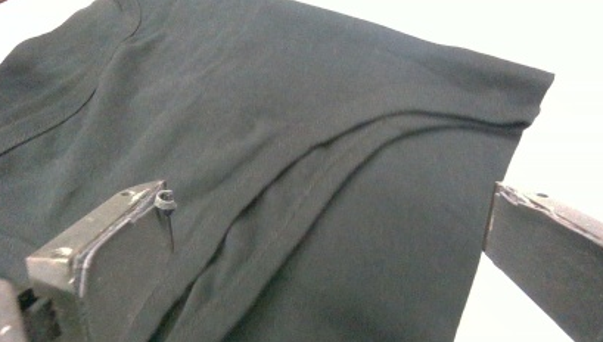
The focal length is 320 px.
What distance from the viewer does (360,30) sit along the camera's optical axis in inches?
9.30

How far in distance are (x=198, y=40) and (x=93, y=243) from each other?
0.226 metres

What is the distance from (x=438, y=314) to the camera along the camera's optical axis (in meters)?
0.140

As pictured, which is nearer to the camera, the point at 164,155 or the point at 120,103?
the point at 164,155

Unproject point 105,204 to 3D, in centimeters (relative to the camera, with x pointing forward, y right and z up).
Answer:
(7.8, -4.8, -0.8)

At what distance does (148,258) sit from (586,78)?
0.260 metres

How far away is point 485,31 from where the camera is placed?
229mm

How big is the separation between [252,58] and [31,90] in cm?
16.8

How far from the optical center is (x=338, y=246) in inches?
6.15

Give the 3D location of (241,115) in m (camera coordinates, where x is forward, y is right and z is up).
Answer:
(0.201, -0.038, 0.035)

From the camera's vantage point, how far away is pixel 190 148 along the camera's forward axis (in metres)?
0.185

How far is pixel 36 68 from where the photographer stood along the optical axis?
24.9cm

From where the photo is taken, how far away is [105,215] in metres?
0.072

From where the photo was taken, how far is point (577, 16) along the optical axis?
0.752 ft

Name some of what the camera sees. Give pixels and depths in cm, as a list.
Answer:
- cloth (280, 155): 17.8 cm

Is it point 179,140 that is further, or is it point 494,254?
point 179,140

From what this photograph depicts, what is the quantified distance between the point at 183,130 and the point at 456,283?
16.8 cm

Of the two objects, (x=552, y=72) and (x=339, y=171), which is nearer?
(x=339, y=171)
